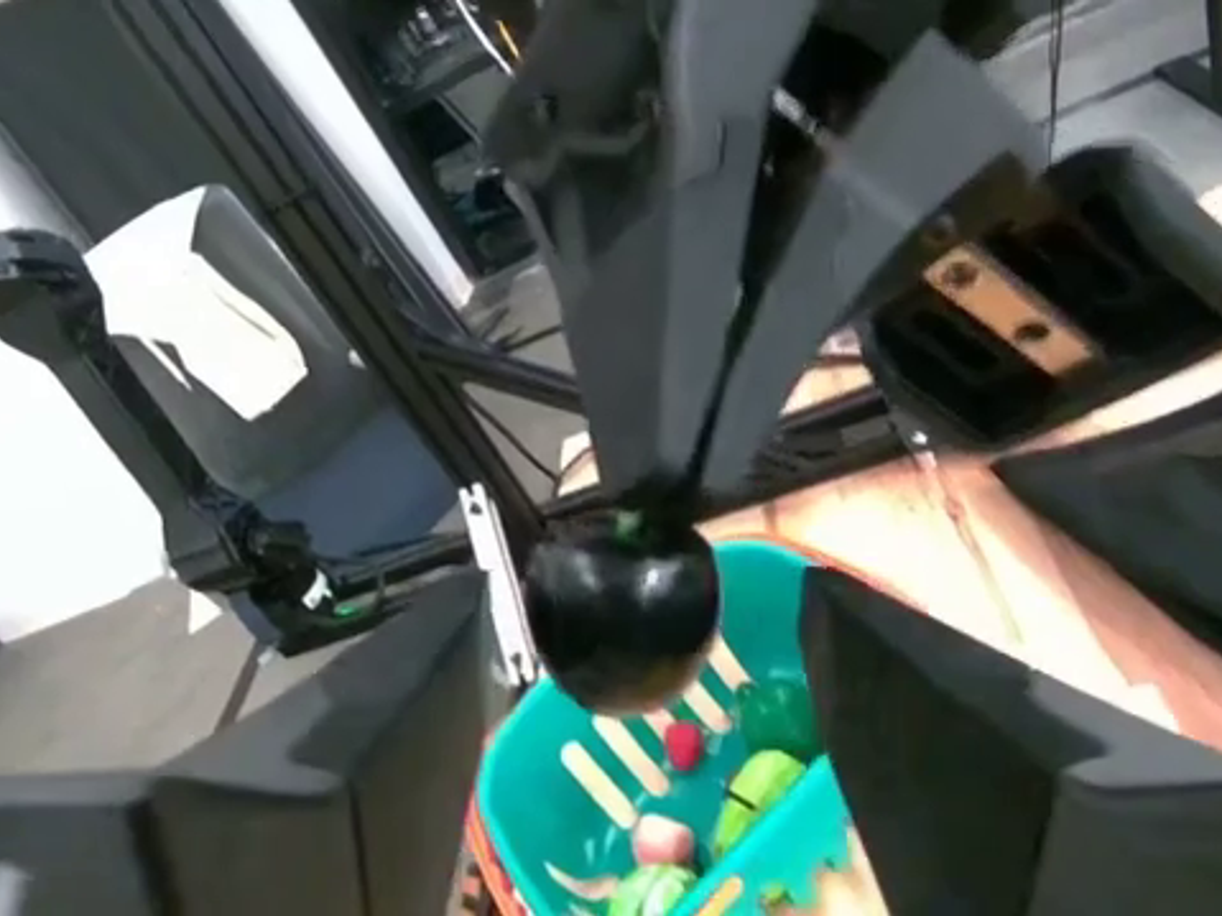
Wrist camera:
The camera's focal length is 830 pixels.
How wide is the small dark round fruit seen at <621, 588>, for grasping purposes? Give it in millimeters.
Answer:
23 millimeters
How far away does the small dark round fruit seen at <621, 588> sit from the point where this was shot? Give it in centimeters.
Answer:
9.9 centimeters
